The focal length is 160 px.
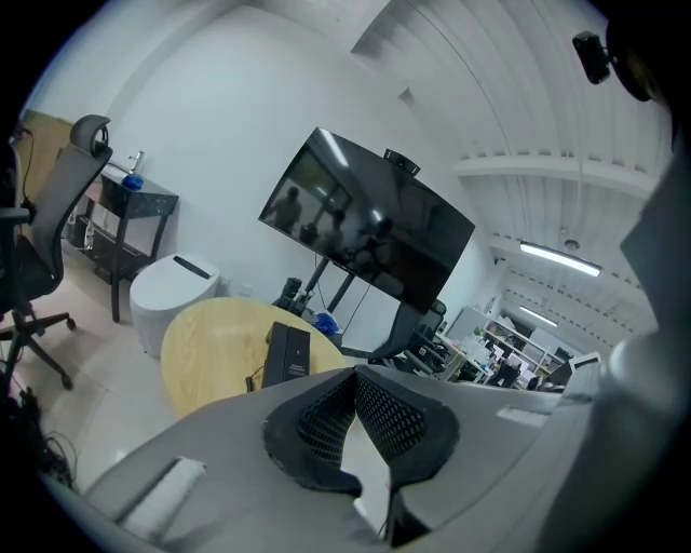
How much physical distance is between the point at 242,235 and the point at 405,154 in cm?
153.0

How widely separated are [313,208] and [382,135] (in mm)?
989

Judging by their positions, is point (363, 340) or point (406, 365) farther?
point (363, 340)

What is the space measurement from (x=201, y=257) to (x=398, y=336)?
1.619 meters

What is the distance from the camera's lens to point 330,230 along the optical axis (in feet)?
2.835

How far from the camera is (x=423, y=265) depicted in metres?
0.889

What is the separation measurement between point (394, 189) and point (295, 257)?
84.4 cm

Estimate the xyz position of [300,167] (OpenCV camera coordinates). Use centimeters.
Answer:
(-26.5, -61.7, 79.6)

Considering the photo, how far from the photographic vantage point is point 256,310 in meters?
0.557

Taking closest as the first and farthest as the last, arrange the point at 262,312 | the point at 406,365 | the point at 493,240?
the point at 262,312 → the point at 406,365 → the point at 493,240

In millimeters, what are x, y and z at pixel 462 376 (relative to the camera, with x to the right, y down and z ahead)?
(1923, 1662, 2153)

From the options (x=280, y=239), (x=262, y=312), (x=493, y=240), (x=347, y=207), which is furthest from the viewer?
(x=493, y=240)

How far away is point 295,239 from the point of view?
0.869m

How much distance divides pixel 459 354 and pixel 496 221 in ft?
6.859

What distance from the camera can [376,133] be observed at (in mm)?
1076

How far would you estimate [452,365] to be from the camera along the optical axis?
6.939 ft

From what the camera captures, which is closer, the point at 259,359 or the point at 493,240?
the point at 259,359

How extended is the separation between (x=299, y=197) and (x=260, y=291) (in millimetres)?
790

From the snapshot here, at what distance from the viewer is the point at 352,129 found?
100.4 cm

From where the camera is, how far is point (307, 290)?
103.3cm

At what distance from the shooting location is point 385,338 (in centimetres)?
206.2

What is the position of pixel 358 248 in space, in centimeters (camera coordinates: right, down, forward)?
(6.1, -15.7, 88.4)
